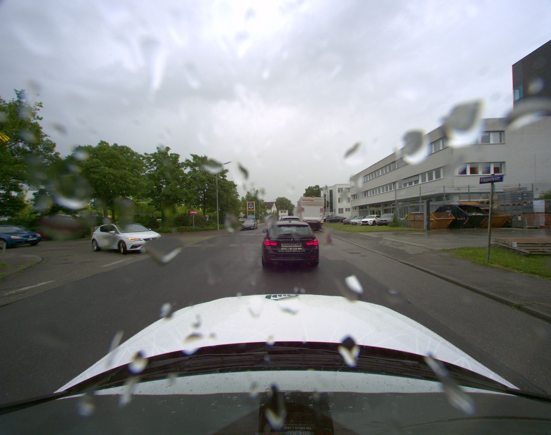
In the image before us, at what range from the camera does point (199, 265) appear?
691 cm

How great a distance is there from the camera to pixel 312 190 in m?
78.3

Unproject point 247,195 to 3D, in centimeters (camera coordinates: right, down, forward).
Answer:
(-1087, -703, 7029)

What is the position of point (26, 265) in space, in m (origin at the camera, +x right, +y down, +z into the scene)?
(-8.99, 1.74, 7.33)

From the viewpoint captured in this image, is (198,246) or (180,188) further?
(180,188)

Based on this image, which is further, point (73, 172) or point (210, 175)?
point (210, 175)

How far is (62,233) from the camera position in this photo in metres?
18.6

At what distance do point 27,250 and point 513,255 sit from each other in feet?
74.6

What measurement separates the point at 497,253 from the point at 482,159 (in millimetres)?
25277

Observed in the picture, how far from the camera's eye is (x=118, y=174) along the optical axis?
671 inches

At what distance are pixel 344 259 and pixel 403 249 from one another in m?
3.59

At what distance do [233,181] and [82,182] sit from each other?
1758 cm

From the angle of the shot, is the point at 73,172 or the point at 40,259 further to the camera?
the point at 73,172

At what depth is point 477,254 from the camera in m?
7.12

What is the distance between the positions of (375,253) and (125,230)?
12.8 metres

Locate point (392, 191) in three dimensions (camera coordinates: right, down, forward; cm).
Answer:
(2090, -459, 3826)

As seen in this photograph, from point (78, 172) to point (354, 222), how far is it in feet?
100

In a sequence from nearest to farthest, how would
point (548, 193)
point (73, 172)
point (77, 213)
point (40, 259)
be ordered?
point (40, 259) < point (73, 172) < point (548, 193) < point (77, 213)

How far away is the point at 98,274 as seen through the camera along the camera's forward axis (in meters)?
6.11

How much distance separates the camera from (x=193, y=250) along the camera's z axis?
1024 centimetres

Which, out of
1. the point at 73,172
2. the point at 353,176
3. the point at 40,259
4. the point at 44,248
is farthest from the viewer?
the point at 353,176

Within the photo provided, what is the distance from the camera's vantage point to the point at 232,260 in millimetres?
7532

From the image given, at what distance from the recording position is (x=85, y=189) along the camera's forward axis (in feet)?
53.8
